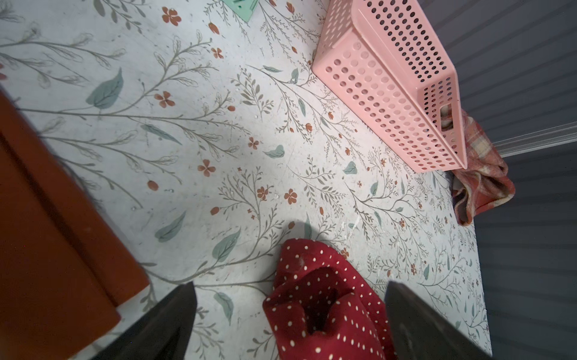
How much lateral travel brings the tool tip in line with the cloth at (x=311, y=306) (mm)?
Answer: 22 mm to the right
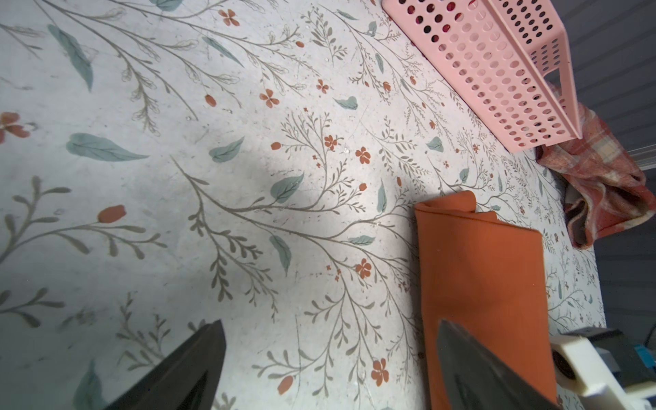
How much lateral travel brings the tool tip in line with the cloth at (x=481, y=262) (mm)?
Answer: 121 mm to the right
